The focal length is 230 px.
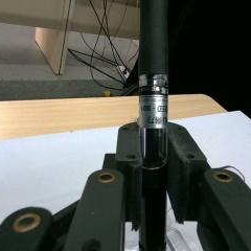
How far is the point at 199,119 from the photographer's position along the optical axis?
424 mm

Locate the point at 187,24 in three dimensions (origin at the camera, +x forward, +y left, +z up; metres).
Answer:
(1.176, -0.327, 0.529)

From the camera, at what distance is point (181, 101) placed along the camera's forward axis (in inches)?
19.99

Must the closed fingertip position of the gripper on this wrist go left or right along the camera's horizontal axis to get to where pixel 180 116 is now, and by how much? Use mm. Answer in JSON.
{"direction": "right", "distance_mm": 98}

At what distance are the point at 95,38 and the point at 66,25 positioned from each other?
0.66m

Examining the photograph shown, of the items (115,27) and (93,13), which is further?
(115,27)

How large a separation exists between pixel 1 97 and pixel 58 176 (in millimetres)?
1313

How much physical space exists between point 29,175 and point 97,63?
6.306 ft

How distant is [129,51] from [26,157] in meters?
1.84

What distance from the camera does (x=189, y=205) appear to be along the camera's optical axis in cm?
7.7

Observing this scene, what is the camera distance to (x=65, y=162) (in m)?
0.26

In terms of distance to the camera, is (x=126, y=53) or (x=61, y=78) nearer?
(x=61, y=78)

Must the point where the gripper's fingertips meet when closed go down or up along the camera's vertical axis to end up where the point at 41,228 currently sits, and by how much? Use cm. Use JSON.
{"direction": "down", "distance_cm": 1.7}

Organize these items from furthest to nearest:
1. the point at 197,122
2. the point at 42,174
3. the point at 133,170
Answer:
1. the point at 197,122
2. the point at 42,174
3. the point at 133,170

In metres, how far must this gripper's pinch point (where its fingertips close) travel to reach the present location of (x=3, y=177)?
0.17

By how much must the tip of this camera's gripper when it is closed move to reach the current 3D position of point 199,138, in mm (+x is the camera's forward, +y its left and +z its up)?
(261, -110, -14)

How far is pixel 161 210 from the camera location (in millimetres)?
88

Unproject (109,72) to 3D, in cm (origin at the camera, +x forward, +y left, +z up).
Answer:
(197.0, 13.8, 45.7)

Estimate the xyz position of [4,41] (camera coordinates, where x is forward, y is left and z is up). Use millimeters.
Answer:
(1883, 991, 693)

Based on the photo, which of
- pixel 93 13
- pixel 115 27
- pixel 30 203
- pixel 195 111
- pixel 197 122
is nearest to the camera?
pixel 30 203

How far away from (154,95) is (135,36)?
1.77 meters

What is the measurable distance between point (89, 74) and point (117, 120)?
5.169 feet

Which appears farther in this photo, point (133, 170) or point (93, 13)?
point (93, 13)

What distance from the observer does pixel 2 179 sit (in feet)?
0.72

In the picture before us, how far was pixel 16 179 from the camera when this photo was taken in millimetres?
224

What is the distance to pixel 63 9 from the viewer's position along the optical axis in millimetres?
1406

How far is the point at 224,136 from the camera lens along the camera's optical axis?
1.328 ft
